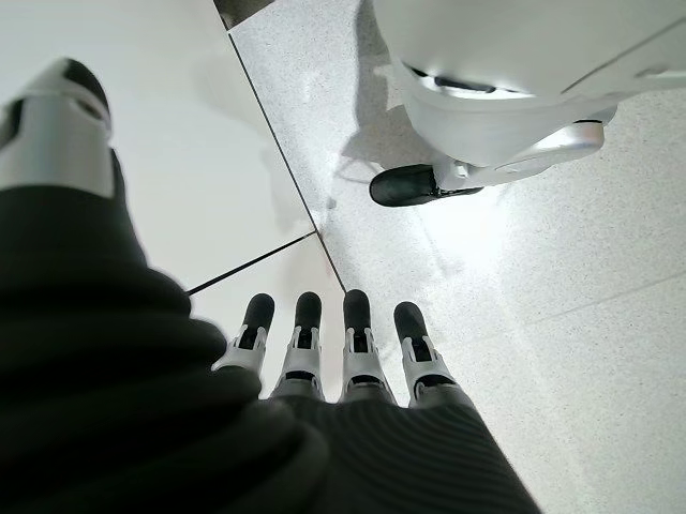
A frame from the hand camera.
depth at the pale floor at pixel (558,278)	57.1 centimetres
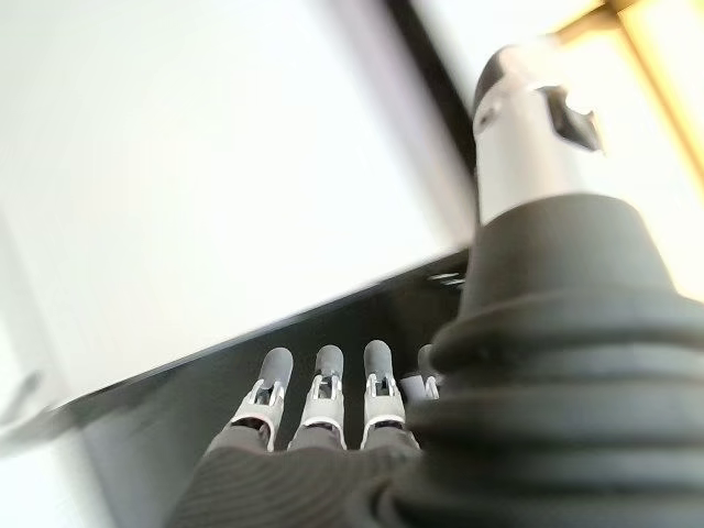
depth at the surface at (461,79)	21.1 centimetres
